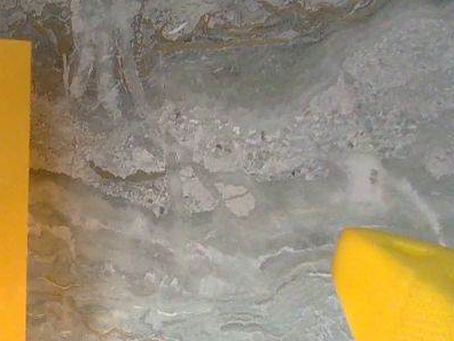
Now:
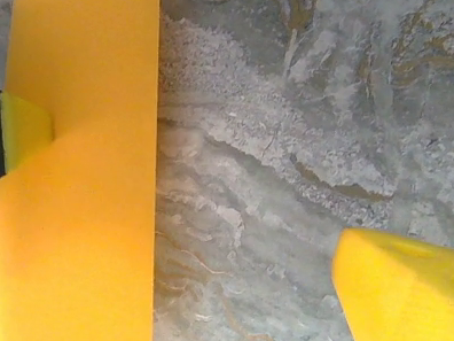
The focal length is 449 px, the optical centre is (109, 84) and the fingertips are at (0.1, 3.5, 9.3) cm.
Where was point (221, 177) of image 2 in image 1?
[47, 201]
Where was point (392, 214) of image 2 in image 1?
[169, 185]
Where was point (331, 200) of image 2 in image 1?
[127, 190]
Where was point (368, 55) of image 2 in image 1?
[118, 59]
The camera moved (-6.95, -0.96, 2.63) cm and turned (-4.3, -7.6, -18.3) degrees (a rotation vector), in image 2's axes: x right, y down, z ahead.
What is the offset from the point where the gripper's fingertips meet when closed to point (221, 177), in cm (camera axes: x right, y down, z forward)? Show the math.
Same point in image 1: (47, 201)
Lens distortion: small
With the camera's turn undone = (47, 201) rotated by (4.3, 7.6, 18.3) degrees = (79, 150)
Disparity in x = 79 - 221 = -142 px
Pixels from centre = 79 - 109 = -30 px
Depth = (focal length * move right - pixels from centre * move ahead) / disparity = (449 * (-6.95) - (-30) * 2.63) / (-142) = (-3120.55 - (-78.9)) / (-142) = -3041.65 / (-142) = 21.4 cm
Right of the camera = (x - centre x) * depth / focal length = (221 - 109) * 21.4 / 449 = 5.3 cm
Down from the camera = (y - centre y) * depth / focal length = (177 - 84) * 21.4 / 449 = 4.4 cm
From the fingertips = (right, down, depth) - fingertips = (5.3, 4.4, 21.4) - (0.1, 3.5, 9.3) = (5.2, 0.9, 12.1) cm
Is that point where the fingertips would close? no
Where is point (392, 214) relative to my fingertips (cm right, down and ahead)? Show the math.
Same point in image 1: (169, 185)
Lens distortion: small
With the camera's turn undone = (169, 185) rotated by (4.3, 7.6, 18.3) degrees = (199, 176)
Disparity in x = 199 - 392 = -193 px
Pixels from centre = 199 - 109 = 90 px
Depth = (focal length * move right - pixels from centre * move ahead) / disparity = (449 * (-6.95) - 90 * 2.63) / (-193) = (-3120.55 - 236.7) / (-193) = -3357.25 / (-193) = 17.4 cm
Right of the camera = (x - centre x) * depth / focal length = (392 - 109) * 17.4 / 449 = 11.0 cm
Down from the camera = (y - centre y) * depth / focal length = (214 - 84) * 17.4 / 449 = 5.0 cm
From the fingertips = (right, down, depth) - fingertips = (11.0, 5.0, 17.4) - (0.1, 3.5, 9.3) = (10.9, 1.5, 8.1) cm
Is that point where the fingertips would close? no
